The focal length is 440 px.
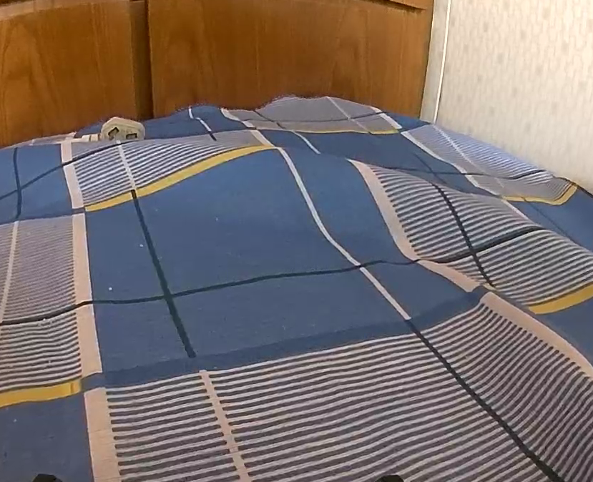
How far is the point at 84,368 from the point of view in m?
0.137

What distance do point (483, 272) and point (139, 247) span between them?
187 millimetres

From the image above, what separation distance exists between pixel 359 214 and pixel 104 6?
357 millimetres

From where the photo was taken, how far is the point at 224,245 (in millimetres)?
224

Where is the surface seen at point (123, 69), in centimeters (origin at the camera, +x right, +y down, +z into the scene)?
(-17.5, -19.8, 43.2)

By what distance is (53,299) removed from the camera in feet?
0.563

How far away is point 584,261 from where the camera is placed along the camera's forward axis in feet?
0.740

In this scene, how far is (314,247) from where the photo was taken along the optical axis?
233mm

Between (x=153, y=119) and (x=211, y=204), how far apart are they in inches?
10.19

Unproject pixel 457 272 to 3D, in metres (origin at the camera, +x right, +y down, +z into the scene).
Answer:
(0.082, 0.012, 0.214)

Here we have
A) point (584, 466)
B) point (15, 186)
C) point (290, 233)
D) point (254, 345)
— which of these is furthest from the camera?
point (15, 186)

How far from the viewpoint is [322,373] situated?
15.0 centimetres

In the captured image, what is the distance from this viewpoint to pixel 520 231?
0.238 metres

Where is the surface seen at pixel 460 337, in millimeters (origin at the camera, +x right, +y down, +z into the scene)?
(71, 37, 176)

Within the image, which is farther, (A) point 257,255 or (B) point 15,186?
(B) point 15,186

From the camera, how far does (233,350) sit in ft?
0.508

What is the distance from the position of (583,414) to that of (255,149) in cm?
22.5

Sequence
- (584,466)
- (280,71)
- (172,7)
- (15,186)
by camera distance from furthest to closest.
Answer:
(280,71)
(172,7)
(15,186)
(584,466)

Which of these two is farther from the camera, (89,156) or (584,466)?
(89,156)

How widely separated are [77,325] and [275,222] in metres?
0.126

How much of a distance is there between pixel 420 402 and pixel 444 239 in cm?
12.5

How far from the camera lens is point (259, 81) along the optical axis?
1.657 ft
